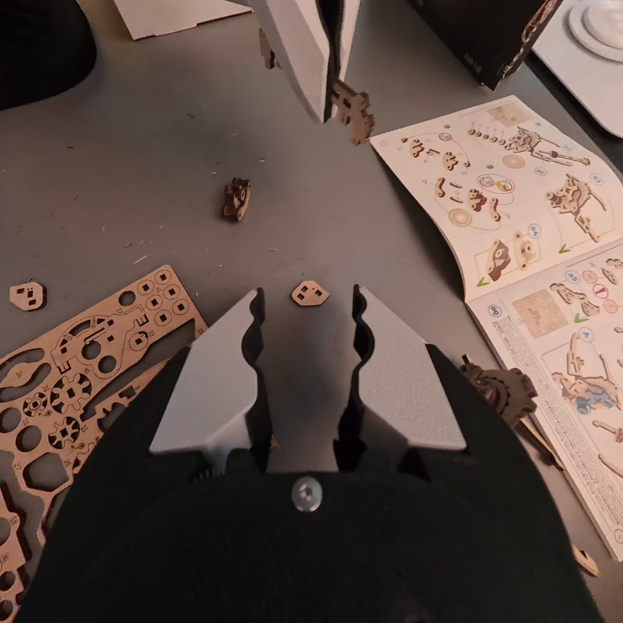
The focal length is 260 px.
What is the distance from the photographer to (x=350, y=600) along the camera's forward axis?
0.038 metres

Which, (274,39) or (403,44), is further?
(403,44)

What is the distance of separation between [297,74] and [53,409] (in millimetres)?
208

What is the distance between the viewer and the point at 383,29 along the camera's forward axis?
0.245 metres

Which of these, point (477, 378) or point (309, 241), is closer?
point (477, 378)

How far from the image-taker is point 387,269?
18.0cm

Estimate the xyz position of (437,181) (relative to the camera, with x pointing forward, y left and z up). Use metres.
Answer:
(0.189, -0.091, 0.094)

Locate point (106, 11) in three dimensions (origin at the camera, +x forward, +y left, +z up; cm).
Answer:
(23.8, 18.7, 27.3)

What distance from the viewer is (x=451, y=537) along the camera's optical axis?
1.75 inches

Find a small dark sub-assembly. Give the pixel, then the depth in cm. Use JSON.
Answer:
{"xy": [237, 199], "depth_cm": 17.6}

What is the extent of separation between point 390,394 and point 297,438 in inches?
3.74

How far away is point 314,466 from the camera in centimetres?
14.6

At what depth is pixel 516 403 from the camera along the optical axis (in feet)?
0.360

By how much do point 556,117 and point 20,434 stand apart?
442 mm

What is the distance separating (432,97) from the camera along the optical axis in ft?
0.735

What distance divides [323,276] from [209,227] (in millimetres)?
88

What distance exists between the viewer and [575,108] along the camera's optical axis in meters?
0.228

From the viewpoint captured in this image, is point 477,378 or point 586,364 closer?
point 477,378
